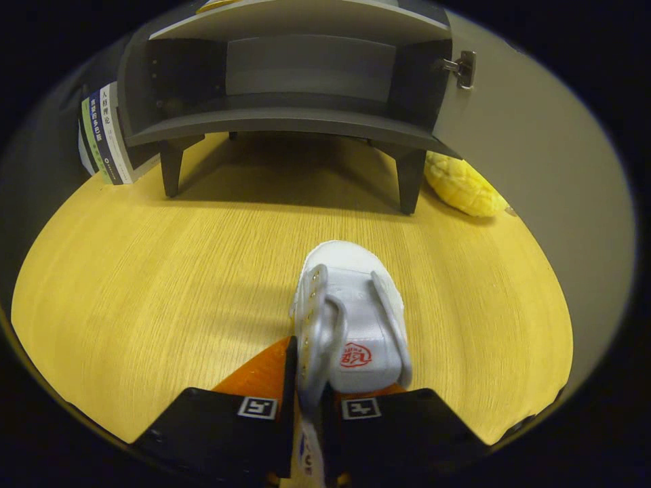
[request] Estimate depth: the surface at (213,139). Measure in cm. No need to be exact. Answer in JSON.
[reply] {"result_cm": 41}
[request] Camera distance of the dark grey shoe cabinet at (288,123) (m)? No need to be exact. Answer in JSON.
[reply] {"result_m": 0.18}
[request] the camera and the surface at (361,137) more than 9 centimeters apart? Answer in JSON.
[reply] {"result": true}
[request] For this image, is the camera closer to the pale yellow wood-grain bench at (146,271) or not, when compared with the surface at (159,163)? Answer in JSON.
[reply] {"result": true}
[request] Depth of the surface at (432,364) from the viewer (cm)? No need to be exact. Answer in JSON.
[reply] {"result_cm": 16}
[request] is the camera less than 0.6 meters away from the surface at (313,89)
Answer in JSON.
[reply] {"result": true}
